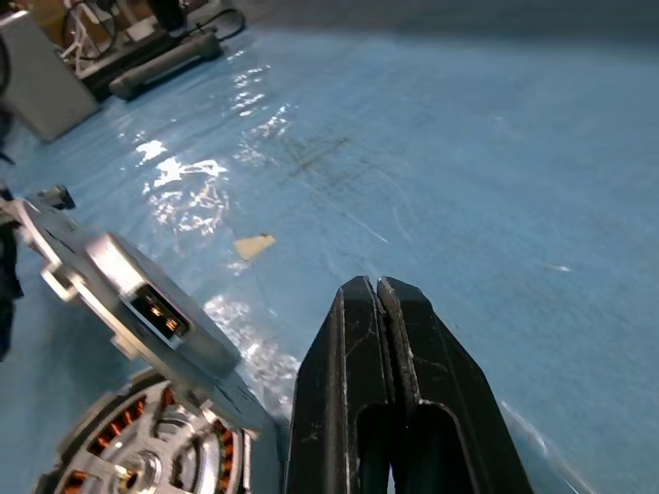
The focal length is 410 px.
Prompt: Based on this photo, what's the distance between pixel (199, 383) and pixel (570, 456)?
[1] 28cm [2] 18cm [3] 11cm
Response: 3

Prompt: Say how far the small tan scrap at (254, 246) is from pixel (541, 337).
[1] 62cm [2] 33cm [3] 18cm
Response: 3

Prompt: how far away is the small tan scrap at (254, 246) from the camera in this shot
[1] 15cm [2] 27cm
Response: 2

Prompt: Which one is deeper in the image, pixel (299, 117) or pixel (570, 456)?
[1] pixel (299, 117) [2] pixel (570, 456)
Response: 1

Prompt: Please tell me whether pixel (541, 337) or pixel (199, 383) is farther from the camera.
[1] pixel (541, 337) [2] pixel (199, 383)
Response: 1

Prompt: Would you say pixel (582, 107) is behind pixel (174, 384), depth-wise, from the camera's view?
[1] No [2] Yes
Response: 2

